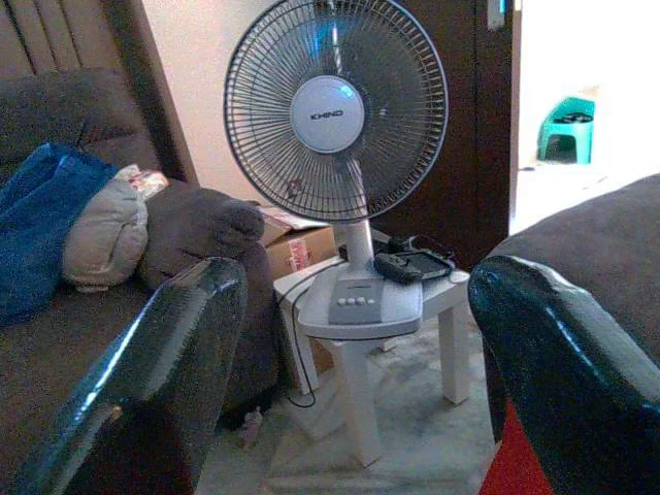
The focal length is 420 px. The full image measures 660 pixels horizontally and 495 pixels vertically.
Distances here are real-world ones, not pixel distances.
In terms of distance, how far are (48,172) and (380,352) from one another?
93.7 cm

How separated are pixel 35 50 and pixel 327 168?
1.16m

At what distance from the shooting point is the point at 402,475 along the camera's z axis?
85.3 cm

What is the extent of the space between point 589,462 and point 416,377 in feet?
3.64

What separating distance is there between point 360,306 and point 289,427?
0.44 metres

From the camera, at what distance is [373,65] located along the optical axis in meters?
0.63

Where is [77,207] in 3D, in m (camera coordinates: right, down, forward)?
(-0.517, -0.071, 0.846)

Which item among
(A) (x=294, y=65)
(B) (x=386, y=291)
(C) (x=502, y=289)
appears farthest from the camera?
(B) (x=386, y=291)

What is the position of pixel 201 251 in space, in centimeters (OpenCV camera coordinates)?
(-26.2, 1.6, 83.7)

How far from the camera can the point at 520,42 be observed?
1136 millimetres

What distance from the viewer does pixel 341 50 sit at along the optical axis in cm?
62.5

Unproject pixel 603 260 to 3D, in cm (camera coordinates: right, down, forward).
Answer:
(29.3, 1.9, 44.9)

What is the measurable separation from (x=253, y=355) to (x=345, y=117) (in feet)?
2.05

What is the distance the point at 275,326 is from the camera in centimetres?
101.0

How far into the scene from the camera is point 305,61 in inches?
25.21

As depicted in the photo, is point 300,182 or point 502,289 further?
point 300,182

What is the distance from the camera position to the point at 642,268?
43.7 cm

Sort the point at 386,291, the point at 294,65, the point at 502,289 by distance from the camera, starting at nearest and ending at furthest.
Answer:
the point at 502,289, the point at 294,65, the point at 386,291

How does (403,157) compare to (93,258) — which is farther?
(93,258)

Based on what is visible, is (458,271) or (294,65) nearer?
(294,65)

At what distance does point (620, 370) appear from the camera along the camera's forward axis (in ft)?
0.20

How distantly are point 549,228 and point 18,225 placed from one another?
0.91 metres

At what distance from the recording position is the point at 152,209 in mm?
978
